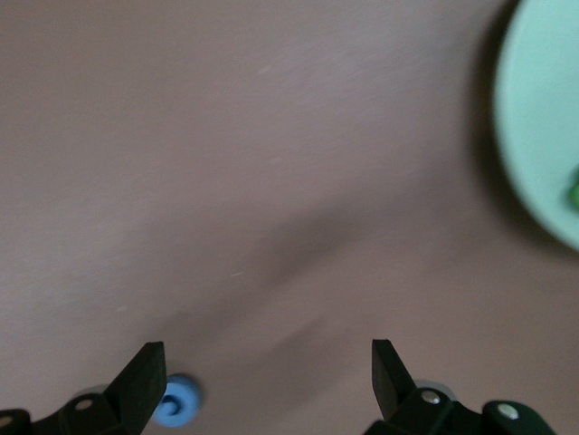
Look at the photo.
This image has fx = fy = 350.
I'm trying to tell which is farther from the camera, point x=175, y=84 or point x=508, y=389.
Point x=508, y=389, it's more distant.

How far off is point x=70, y=114 from point x=175, y=84?
I'd say 65 mm.

In this picture, how far from the camera is point x=129, y=112?
Approximately 206 mm.

the camera and point x=113, y=342 less than 400 mm apart? (yes/no)
yes

Guess how far point x=70, y=114 is from the lens.
205 mm or so.

